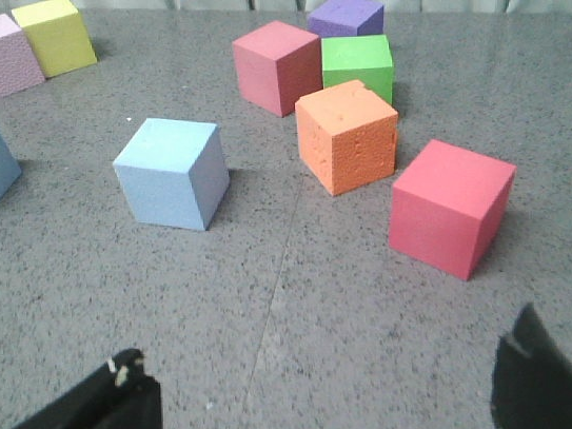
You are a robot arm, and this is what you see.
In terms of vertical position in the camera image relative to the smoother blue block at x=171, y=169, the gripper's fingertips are further down.
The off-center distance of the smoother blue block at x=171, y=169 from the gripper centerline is 10.5 cm left.
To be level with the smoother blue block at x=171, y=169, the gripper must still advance 26.6 cm.
